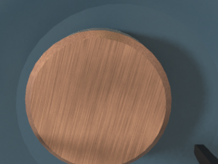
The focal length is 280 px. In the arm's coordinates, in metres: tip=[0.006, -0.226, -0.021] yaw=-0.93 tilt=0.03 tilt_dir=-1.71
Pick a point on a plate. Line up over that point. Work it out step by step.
Plate: at (202, 47)
Spot straight below the gripper: (94, 132)
Gap right in the image ≈ 0.071 m
Gap up in the image ≈ 0.045 m
Image right, in the arm's axes = (cos(yaw), sin(yaw)) = (cos(-0.93), sin(-0.93)) = (0.598, -0.802)
Image up, in the arm's axes = (-sin(yaw), cos(yaw)) = (0.802, 0.598)
Move = gap right × image right + gap up × image up = 0.071 × (0.598, -0.802) + 0.045 × (0.802, 0.598) = (0.079, -0.030) m
Target = tip + move = (0.006, -0.226) + (0.079, -0.030) = (0.085, -0.256) m
Length of the move = √(0.079² + (-0.030)²) = 0.085 m
Lined up before moving (within 0.02 m)? 0.085 ≥ 0.02, so no
